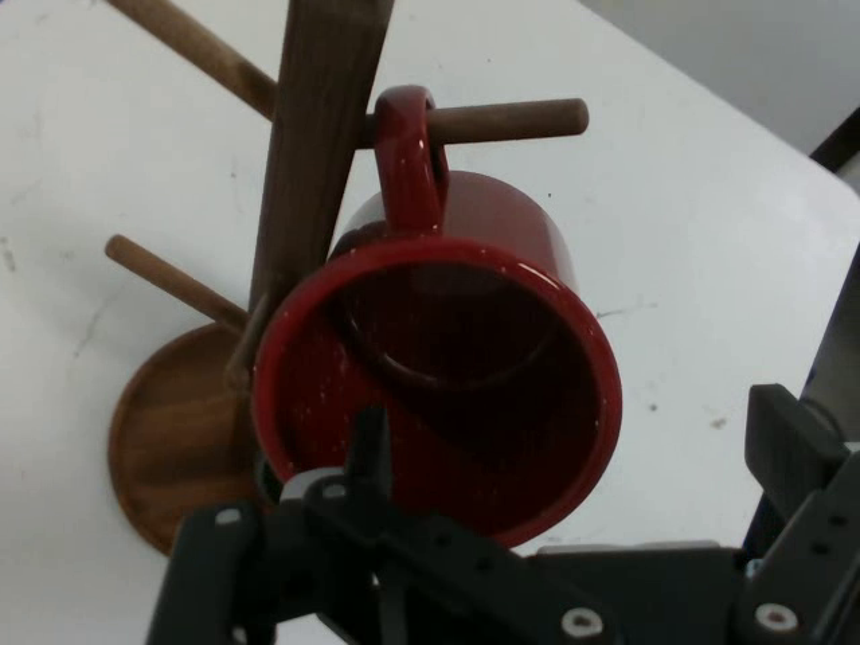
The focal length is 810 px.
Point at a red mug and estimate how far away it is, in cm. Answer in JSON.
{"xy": [440, 316], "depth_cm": 28.0}
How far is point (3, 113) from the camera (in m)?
0.496
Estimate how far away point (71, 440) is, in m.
0.418
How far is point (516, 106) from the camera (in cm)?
21.2
